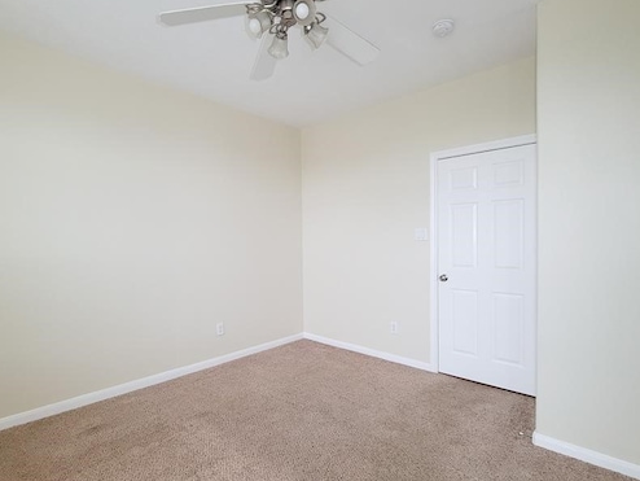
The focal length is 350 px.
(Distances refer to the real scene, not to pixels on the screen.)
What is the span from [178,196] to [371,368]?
2370 mm

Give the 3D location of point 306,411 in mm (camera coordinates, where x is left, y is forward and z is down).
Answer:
(106, 2437, 1212)

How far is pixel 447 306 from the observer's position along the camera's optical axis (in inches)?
125

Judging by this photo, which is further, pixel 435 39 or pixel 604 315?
pixel 435 39

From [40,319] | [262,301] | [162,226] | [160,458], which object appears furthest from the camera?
[262,301]

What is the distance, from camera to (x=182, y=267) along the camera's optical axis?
3.07m

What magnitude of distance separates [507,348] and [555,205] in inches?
53.7

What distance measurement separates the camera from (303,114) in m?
3.76

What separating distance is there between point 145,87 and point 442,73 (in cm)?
244

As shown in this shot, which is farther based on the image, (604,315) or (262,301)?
(262,301)

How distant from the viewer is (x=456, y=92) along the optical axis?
3087 mm

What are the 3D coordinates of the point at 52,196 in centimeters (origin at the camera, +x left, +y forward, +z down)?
(188, 233, -31)

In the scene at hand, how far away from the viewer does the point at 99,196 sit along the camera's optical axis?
2.57 metres

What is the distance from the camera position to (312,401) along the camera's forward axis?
2599 millimetres

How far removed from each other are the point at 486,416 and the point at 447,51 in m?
2.56

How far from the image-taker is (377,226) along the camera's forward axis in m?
3.59

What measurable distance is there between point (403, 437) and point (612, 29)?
248 cm

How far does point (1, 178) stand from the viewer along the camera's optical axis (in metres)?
2.12

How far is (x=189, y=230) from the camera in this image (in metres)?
3.13

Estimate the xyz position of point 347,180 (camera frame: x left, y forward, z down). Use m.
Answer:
(-0.28, 3.82, -0.64)

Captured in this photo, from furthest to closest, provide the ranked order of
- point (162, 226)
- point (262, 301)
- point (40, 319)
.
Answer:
1. point (262, 301)
2. point (162, 226)
3. point (40, 319)

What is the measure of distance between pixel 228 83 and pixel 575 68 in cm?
238
